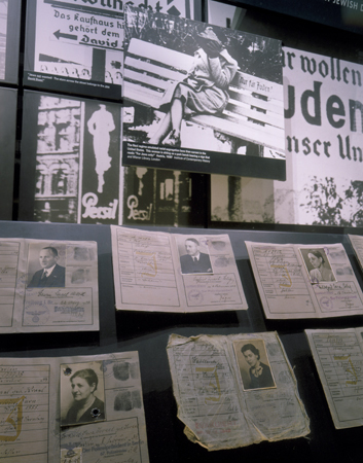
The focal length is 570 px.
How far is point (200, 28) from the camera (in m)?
1.198
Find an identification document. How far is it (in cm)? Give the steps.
Pixel: (236, 390)
Edges: (168, 356), (307, 424)
Size in the image = sqrt((307 - 168)^2 + (424 - 356)^2) = 155 px
True size ≈ 24.2 cm
Distance = focal length * true size / size in the image = 570 * 24.2 / 155 = 89.0 cm
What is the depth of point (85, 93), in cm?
121.1
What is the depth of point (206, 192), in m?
1.289
